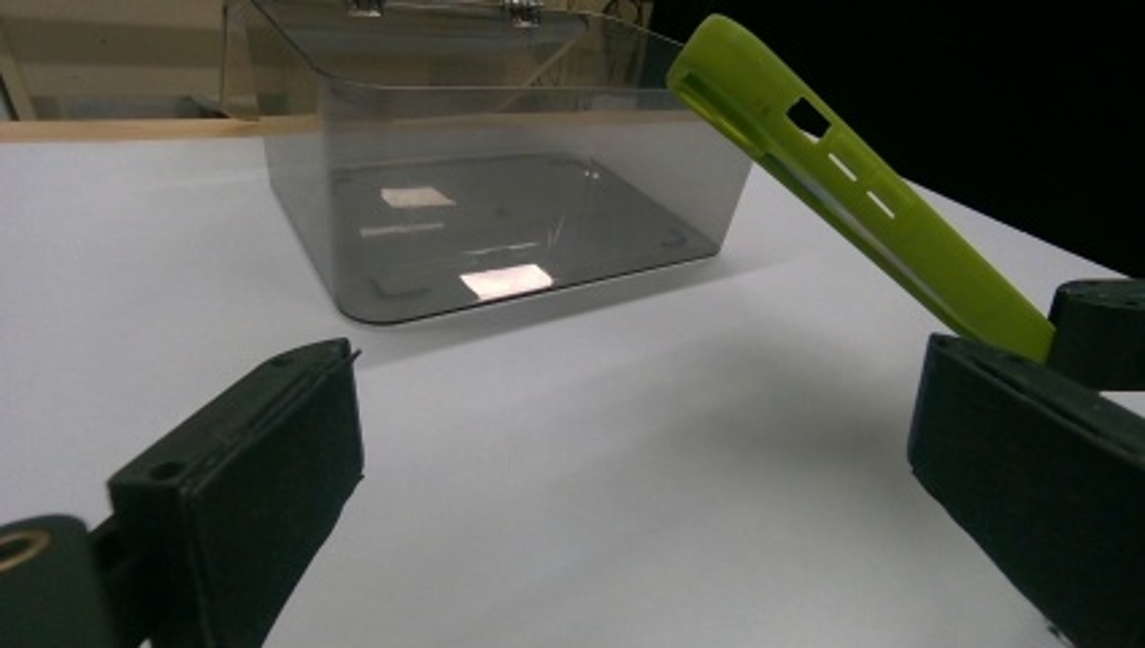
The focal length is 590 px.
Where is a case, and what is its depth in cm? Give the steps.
Pixel: (865, 190)
Edge pixels: (688, 43), (1055, 353)
Size in the image = sqrt((1055 - 688)^2 + (353 - 43)^2) = 480 px
True size ≈ 12.4 cm
Depth = focal length * true size / size in the image = 590 * 12.4 / 480 = 15.2 cm
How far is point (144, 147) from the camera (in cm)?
34.1
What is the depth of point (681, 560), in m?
0.18
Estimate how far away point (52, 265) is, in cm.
24.0
